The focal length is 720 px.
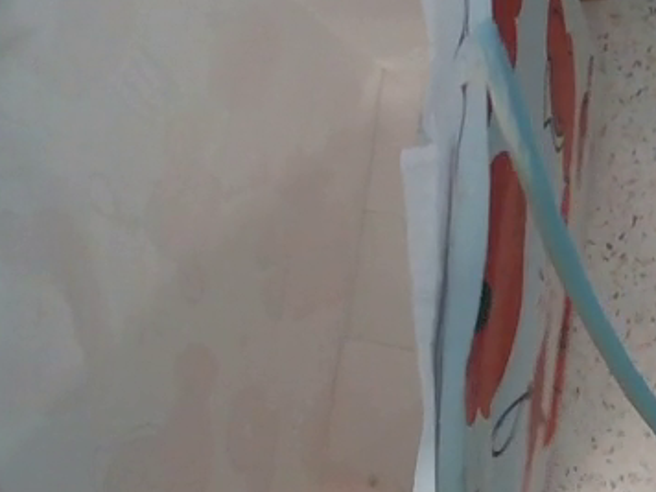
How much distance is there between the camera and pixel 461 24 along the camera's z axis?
0.076 meters

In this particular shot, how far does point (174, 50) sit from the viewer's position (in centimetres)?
19.9

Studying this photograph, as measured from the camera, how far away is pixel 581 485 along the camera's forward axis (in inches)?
12.10

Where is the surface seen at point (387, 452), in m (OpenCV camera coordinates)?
(0.027, 0.091, 0.314)

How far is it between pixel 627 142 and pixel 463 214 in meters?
0.265

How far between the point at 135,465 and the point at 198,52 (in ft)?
0.380

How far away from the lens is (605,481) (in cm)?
30.3

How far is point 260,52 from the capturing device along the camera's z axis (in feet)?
0.749

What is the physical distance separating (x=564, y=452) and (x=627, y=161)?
13.4 centimetres

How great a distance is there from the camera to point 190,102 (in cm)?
20.8

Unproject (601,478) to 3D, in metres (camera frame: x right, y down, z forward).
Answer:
(0.121, 0.103, 0.304)

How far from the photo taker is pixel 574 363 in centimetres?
31.2

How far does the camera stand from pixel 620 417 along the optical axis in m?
0.302
